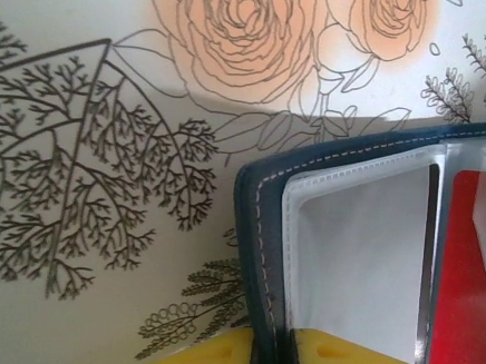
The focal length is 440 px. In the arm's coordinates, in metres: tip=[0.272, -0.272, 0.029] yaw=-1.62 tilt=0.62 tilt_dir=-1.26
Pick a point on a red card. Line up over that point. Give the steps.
Red card: at (475, 290)
Going straight down, the gripper lands at: (275, 348)
Gap right in the image ~ 0.070 m
Gap up in the image ~ -0.006 m (measured parallel to the ground, though from here the point appears above the landing spot)
Image right, in the arm's axes = (cos(yaw), sin(yaw)) = (cos(-1.62), sin(-1.62)) = (-0.049, -0.999)
Image up, in the arm's axes = (-sin(yaw), cos(yaw)) = (0.999, -0.049)
Move = gap right * image right + gap up * image up = 0.070 * (-0.049, -0.999) + (-0.006) * (0.999, -0.049) = (-0.009, -0.070) m
New position = tip + move = (0.272, -0.272) + (-0.009, -0.070) = (0.263, -0.342) m
Length of the move = sqrt((-0.009)**2 + (-0.070)**2) = 0.071 m
Lined up before moving (within 0.02 m)? 0.071 >= 0.02, so no
